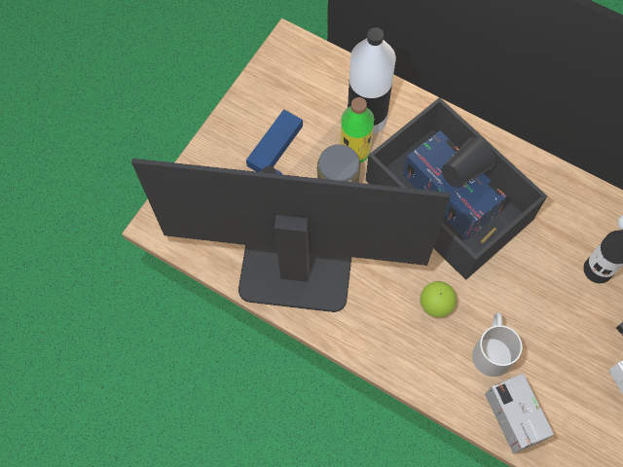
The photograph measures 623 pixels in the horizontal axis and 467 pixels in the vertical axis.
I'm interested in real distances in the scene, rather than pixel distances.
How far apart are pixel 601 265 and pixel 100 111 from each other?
5.819 ft

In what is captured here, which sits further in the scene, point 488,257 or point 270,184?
point 488,257

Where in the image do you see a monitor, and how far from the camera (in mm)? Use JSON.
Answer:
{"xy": [296, 226], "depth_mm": 1500}

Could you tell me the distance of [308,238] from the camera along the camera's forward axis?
1.59 meters

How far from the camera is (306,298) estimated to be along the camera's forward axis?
1.73 m

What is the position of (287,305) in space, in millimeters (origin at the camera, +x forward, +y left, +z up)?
(1730, 48, -145)

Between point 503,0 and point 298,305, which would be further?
point 503,0

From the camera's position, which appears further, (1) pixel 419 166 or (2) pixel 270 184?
(1) pixel 419 166

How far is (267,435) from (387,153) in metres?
1.03

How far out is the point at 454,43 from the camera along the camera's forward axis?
6.954 ft

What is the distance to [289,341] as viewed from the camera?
2.54 metres

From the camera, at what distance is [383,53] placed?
64.56 inches

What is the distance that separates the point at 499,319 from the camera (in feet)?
5.38

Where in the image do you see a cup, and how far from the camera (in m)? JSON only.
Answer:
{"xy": [468, 161], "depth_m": 1.696}

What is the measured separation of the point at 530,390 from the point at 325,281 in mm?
448

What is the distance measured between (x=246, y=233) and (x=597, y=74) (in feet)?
2.93

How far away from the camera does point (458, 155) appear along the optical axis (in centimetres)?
170.9

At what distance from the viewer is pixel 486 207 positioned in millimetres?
1713

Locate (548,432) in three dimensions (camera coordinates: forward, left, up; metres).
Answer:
(1.567, -0.430, -0.361)
